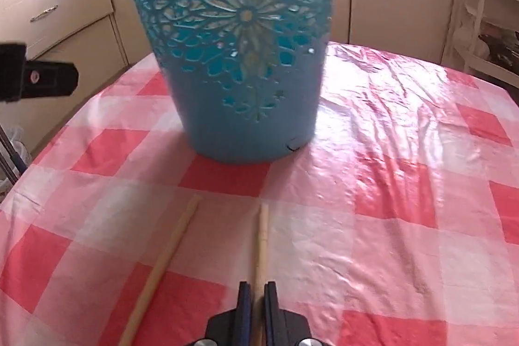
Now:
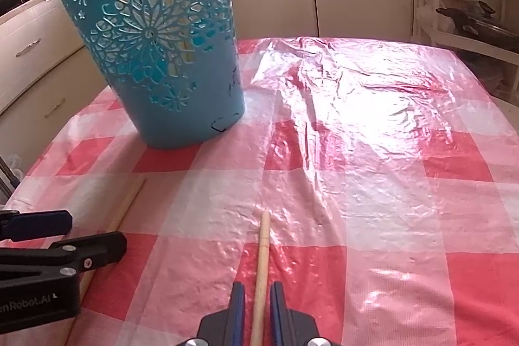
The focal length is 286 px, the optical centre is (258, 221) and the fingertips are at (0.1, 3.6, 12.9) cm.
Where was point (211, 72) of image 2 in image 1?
[304, 81]
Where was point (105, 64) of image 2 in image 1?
[166, 43]
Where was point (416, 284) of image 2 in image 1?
out of view
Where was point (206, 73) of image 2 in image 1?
[299, 81]
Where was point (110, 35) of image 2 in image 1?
[188, 5]
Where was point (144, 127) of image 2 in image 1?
[198, 130]
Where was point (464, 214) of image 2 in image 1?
out of view
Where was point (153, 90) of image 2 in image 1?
[229, 89]
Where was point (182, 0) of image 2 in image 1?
out of view
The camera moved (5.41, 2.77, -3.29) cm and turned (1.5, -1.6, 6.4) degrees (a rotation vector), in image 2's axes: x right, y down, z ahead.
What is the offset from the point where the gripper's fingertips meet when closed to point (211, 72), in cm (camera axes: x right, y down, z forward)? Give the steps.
In image 1: (304, 81)
Lens distortion: too large to triangulate
Estimated depth ≈ 18.0 cm
Right of the camera ≈ -3.3 cm
Down from the camera ≈ -10.5 cm
Offset = (right, down, depth) - fingertips = (-3.3, -10.5, 18.0) - (0.1, 3.6, 12.9) = (-3.4, -14.1, 5.1) cm
If I closed now, would that point be between the fingertips? no
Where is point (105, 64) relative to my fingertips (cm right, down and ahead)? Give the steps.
In image 1: (166, 43)
Lens distortion: too large to triangulate
Estimated depth ≈ 15.6 cm
Right of the camera ≈ -10.7 cm
Down from the camera ≈ -11.0 cm
Offset = (right, down, depth) - fingertips = (-10.7, -11.0, 15.6) - (0.1, 3.6, 12.9) = (-10.8, -14.6, 2.7) cm
If I closed now, would that point be between the fingertips? no
